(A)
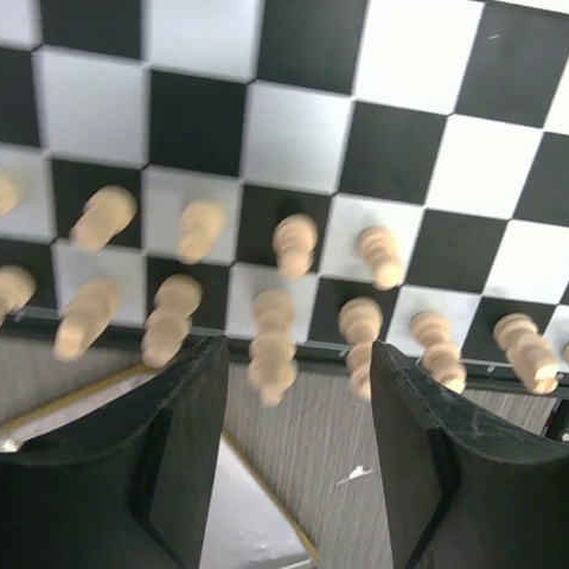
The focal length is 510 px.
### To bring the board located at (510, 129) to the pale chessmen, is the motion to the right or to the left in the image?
left

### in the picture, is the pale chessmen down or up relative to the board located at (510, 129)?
down

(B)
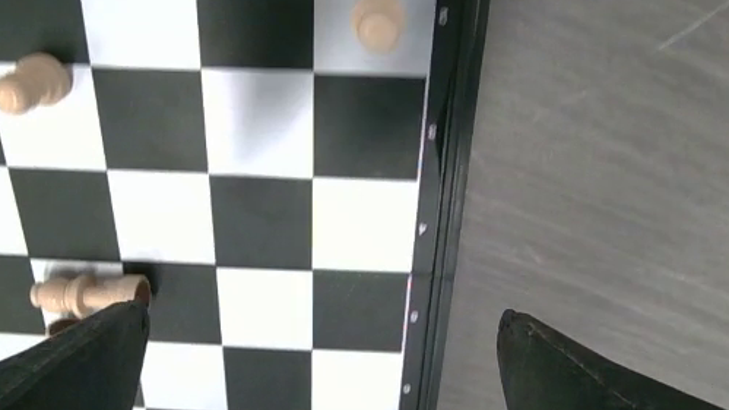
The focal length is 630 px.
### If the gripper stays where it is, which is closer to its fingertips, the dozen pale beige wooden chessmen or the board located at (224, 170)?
the board

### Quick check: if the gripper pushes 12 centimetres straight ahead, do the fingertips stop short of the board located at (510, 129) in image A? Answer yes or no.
no

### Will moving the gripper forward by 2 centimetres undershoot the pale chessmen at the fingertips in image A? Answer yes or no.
yes

